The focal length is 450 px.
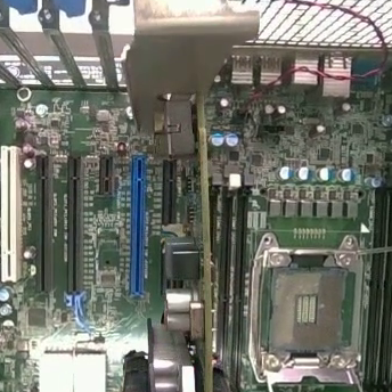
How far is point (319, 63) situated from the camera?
0.928 ft

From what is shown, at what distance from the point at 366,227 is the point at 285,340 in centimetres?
9.4

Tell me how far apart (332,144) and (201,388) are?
230mm

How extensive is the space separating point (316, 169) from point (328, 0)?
13.1cm

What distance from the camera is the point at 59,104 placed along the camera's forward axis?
28.8 cm

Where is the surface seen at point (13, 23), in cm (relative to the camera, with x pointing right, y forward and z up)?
(-7.6, 18.3, 7.1)

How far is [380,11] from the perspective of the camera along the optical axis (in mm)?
220

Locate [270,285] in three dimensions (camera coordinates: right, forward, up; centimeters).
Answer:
(5.0, 30.5, -6.1)

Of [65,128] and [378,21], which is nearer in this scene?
[378,21]

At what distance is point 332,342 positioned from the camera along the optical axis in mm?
309

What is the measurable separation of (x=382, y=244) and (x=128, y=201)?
172mm

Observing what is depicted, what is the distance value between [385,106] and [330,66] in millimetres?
61

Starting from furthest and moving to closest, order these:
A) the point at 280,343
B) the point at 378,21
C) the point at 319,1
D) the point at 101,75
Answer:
the point at 280,343
the point at 101,75
the point at 378,21
the point at 319,1

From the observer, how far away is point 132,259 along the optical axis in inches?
11.44

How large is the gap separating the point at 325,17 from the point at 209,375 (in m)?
0.18

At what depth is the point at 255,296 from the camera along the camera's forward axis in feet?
0.99

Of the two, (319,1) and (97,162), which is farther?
(97,162)

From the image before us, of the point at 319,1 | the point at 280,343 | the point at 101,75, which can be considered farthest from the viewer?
the point at 280,343

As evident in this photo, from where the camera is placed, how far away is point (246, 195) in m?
0.29

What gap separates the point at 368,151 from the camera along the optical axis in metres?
0.32

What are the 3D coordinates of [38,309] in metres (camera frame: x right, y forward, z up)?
(-0.104, 0.285, -0.075)

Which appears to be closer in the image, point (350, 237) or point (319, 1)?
point (319, 1)

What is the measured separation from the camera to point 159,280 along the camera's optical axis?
0.967 feet
